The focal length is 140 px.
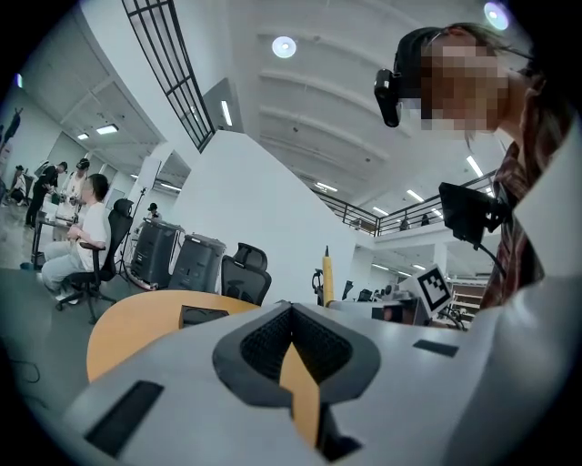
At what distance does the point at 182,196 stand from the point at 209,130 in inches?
78.96

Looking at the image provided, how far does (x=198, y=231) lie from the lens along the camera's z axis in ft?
8.14

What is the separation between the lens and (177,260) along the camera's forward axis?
1.69 meters

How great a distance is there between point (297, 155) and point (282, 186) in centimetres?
397.8

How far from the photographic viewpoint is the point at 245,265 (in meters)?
1.03

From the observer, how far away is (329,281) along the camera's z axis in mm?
216

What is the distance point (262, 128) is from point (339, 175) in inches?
161.71

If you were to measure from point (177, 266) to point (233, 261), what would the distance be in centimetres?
136.2

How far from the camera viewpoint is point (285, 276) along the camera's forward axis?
2.66 m

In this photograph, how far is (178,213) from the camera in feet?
8.14

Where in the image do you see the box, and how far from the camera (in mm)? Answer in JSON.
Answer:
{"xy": [202, 315], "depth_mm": 448}

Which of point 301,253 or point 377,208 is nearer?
point 301,253

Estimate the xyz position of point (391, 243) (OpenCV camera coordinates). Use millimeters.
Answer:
(3412, 320, 4034)

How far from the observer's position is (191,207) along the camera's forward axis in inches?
99.87

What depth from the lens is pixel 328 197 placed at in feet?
16.01

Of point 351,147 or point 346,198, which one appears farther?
point 346,198

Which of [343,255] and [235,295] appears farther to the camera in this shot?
[343,255]

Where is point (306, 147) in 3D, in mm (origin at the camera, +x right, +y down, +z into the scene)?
(671, -3769, 5403)
